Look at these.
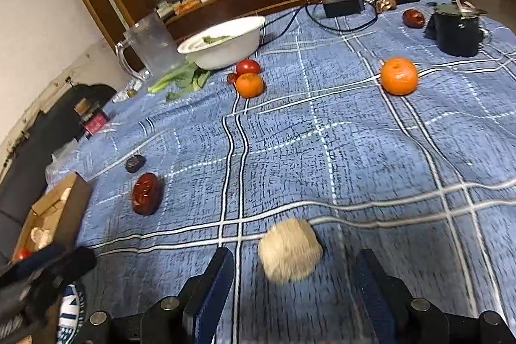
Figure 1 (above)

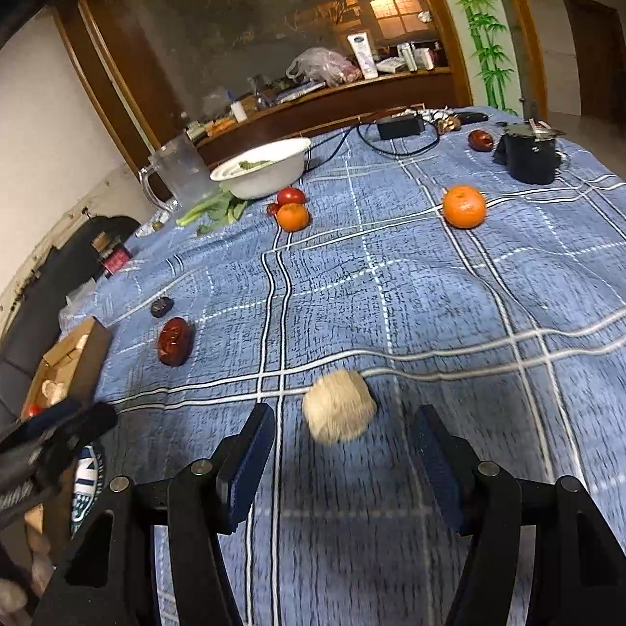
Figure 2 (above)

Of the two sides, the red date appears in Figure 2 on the right.
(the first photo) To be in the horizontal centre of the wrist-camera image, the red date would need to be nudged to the left.
